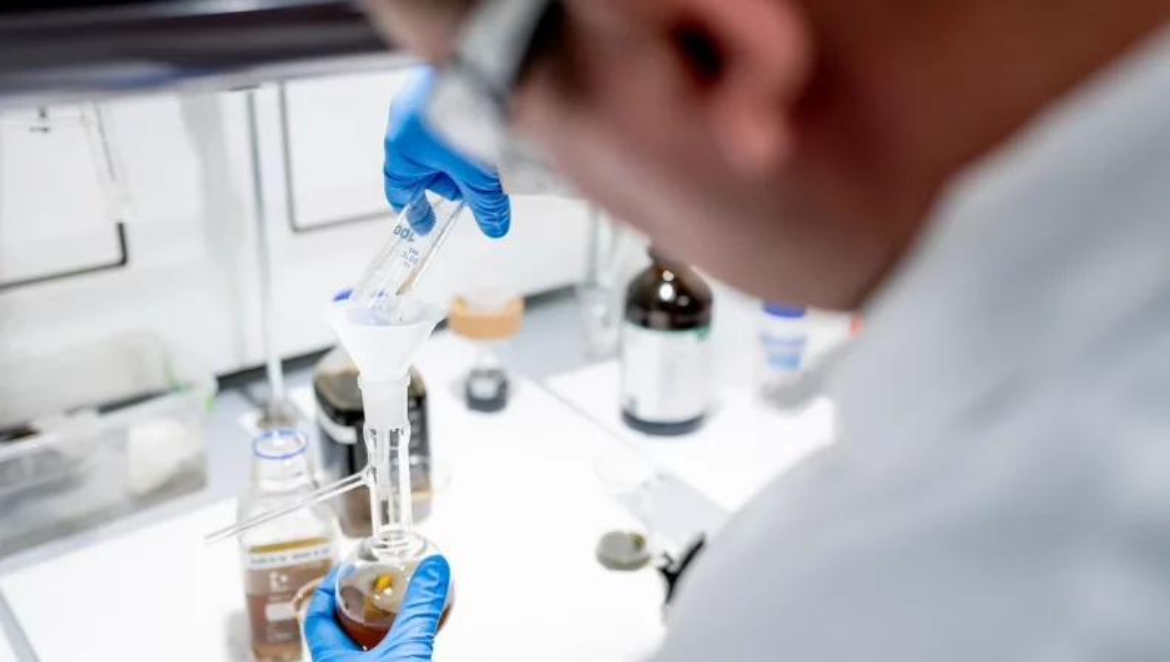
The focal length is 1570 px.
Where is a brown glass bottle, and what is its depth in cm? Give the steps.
Position in the image: (350, 438)
Opposite edges: (334, 349), (415, 519)
Apparent size = sqrt((415 - 334)^2 + (519 - 349)^2) = 188 px
Physical size: about 17.3 cm
Distance = focal length * physical size / apparent size = 1570 * 17.3 / 188 = 144.5 cm
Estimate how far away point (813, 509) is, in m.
0.841
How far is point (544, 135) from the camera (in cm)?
84.7
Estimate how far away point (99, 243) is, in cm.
156.4
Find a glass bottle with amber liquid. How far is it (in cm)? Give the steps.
Position in the image: (666, 349)
Opposite edges: (664, 435), (668, 256)
Apparent size = sqrt((668 - 664)^2 + (435 - 256)^2) = 179 px
Physical size: about 18.5 cm
Distance = focal length * physical size / apparent size = 1570 * 18.5 / 179 = 162.3 cm
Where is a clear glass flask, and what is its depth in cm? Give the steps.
Position in the image: (383, 546)
Opposite edges: (368, 646), (406, 383)
Apparent size = sqrt((406 - 368)^2 + (646 - 383)^2) = 266 px
Physical size: about 20.8 cm
Distance = focal length * physical size / apparent size = 1570 * 20.8 / 266 = 122.8 cm
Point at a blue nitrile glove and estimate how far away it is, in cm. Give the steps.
Position in the image: (436, 164)
Opposite edges: (390, 104), (494, 237)
Apparent size = sqrt((494 - 390)^2 + (237 - 104)^2) = 169 px
Physical size: about 12.7 cm
Distance = focal length * physical size / apparent size = 1570 * 12.7 / 169 = 118.0 cm
